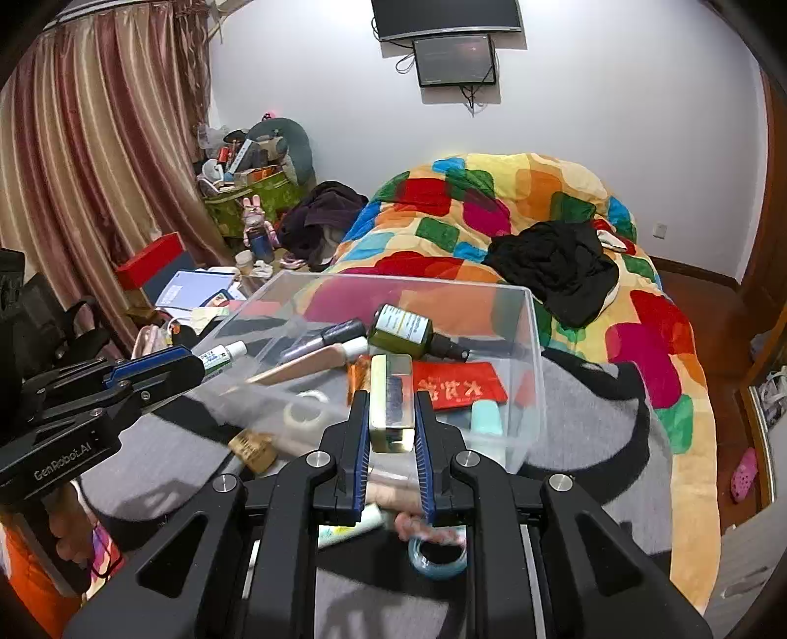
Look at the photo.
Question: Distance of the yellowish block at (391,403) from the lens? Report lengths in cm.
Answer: 11.3 cm

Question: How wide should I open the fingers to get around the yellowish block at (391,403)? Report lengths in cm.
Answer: 1.7 cm

